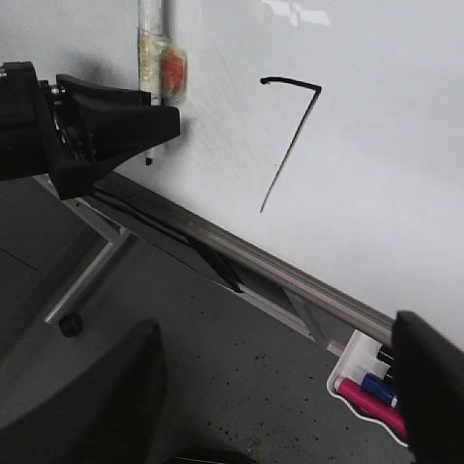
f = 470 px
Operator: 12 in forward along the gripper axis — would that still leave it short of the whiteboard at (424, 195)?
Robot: no
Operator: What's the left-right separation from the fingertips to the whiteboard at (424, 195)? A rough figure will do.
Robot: right 3 in
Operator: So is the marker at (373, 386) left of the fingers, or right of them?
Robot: right
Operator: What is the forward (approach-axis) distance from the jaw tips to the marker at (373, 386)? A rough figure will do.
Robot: 10 in
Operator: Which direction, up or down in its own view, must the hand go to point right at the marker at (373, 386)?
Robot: down
